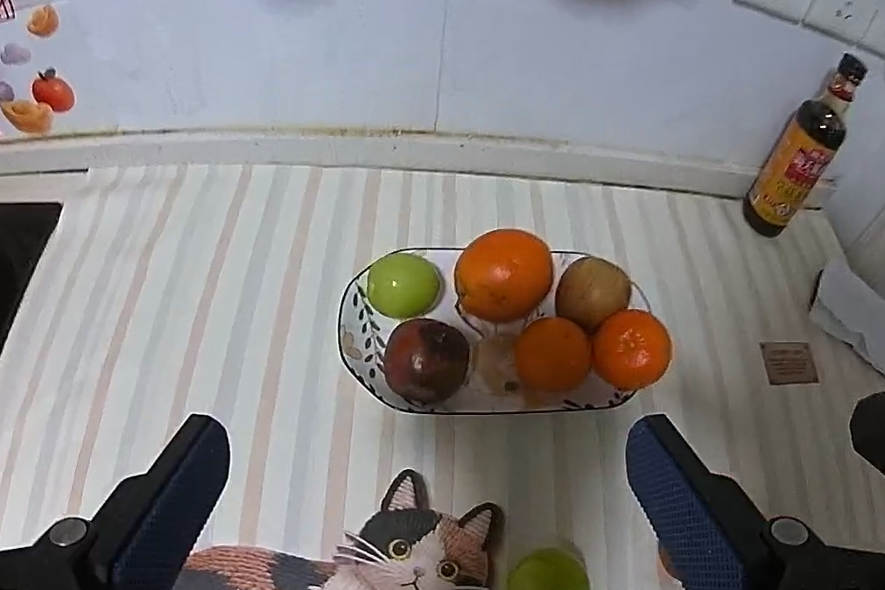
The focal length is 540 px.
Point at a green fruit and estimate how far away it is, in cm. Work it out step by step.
Location: (403, 284)
Edges: (367, 279), (439, 292)
Span in pixels = sqrt((439 - 367)^2 + (292 - 279)^2) = 73 px
Physical span: about 6.1 cm
Depth = focal length * physical span / span in pixels = 540 * 6.1 / 73 = 45.1 cm
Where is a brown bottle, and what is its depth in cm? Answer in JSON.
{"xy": [812, 137], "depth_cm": 44.8}
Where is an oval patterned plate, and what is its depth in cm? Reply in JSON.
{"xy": [491, 390], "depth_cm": 43.3}
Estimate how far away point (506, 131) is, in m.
0.559
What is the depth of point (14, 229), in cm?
51.0
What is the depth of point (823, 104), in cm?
44.1
